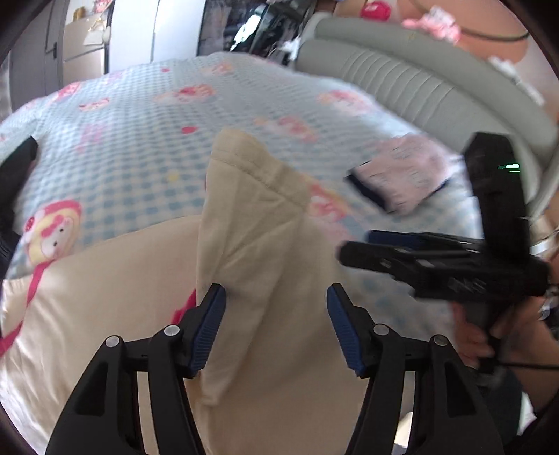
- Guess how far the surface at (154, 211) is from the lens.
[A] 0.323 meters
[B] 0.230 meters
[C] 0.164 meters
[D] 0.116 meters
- B
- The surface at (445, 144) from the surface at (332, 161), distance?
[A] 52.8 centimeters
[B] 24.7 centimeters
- A
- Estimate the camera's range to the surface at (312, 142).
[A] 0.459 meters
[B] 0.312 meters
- A
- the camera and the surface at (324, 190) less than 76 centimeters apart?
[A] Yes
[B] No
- A
